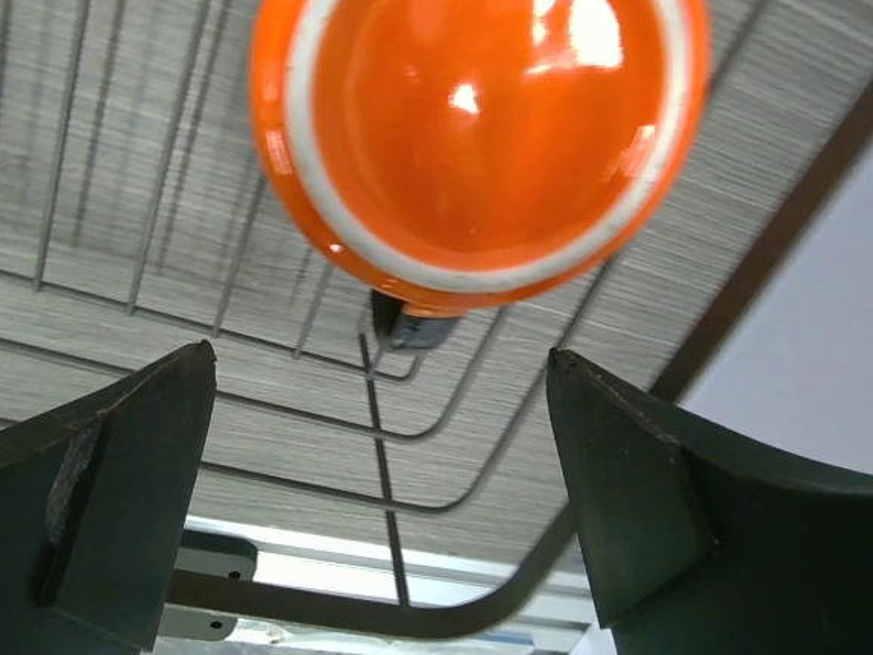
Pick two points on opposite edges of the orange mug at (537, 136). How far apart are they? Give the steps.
Actual span: about 8.3 cm
Opposite edges: (255, 136), (693, 136)
Span in pixels = 693 - 255 = 438 px
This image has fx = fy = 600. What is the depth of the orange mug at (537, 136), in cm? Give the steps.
Distance from the camera = focal length * actual span / span in pixels = 600 * 8.3 / 438 = 11.4 cm
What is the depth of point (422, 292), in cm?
12.1
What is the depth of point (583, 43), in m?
0.103
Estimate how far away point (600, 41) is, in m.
0.103
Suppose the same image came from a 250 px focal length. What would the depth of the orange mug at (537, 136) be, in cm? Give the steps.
Distance from the camera = focal length * actual span / span in pixels = 250 * 8.3 / 438 = 4.7 cm
